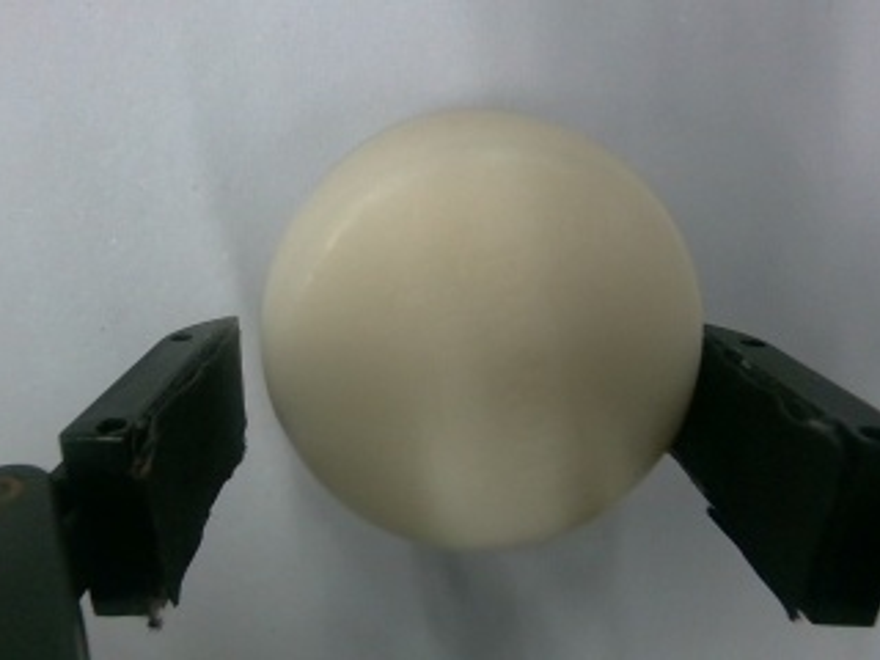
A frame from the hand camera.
(1) Measure the width of the soap at <482, 312> from the image. Measure in cm.
Solution: 6.2 centimetres
(2) How far from the camera would you say the soap at <482, 312> is (cm)?
Solution: 8.1 centimetres
